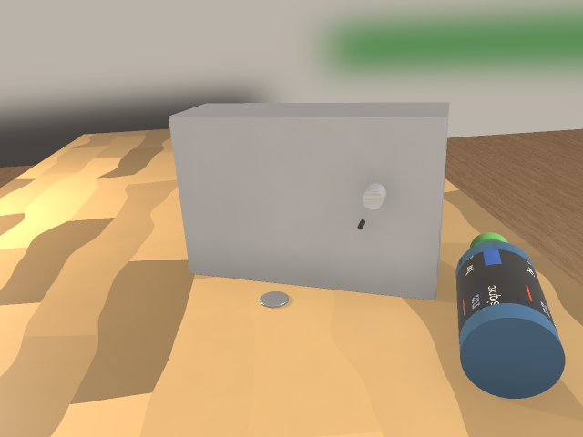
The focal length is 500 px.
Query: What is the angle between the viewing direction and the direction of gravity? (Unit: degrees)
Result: 69 degrees
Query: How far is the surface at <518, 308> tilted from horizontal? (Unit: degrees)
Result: 5 degrees
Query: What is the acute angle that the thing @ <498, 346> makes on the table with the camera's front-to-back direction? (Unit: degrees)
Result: 17 degrees
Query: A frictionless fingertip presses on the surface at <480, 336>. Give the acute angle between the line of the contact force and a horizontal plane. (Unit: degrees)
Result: 0 degrees
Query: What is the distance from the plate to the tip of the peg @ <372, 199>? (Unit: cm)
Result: 1.6 cm
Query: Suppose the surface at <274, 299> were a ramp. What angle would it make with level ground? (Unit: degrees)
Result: 0 degrees
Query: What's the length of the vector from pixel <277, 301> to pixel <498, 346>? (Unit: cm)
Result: 17.4 cm
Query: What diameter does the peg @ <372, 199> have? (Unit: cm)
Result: 1.5 cm
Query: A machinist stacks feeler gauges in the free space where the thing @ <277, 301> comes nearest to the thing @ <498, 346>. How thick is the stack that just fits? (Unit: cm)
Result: 12.8 cm
